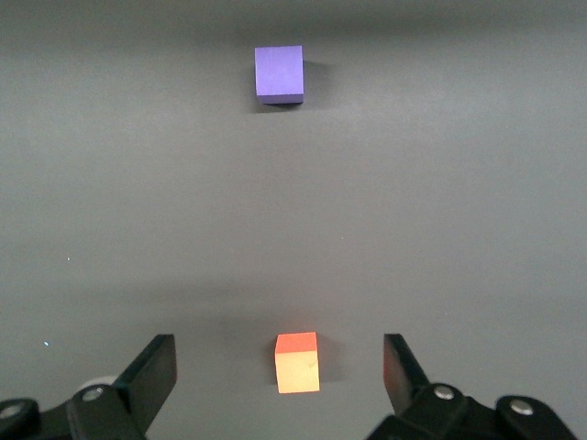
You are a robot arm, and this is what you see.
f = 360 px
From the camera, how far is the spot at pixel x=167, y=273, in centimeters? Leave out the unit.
56.0
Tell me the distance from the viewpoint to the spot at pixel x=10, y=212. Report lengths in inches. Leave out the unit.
21.7
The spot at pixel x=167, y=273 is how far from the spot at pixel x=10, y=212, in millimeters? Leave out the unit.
264
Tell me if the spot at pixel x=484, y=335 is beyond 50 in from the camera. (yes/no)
no
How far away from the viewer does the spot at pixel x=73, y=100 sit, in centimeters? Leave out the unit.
52.5
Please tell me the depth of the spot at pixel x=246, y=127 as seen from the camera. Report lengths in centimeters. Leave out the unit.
52.5
